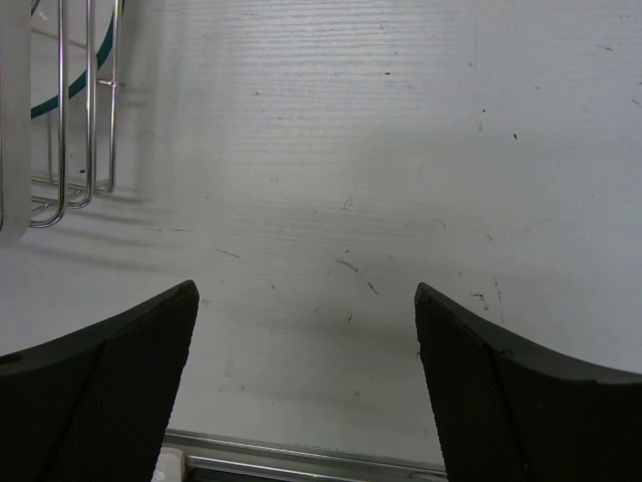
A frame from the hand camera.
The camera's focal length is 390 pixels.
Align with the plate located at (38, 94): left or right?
That's left.

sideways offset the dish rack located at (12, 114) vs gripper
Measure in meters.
Maybe 0.107 m to the left.

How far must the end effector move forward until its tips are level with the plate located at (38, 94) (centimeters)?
That'd be 15.2 cm.

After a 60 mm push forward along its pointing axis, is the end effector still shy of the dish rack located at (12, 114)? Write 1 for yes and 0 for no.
0

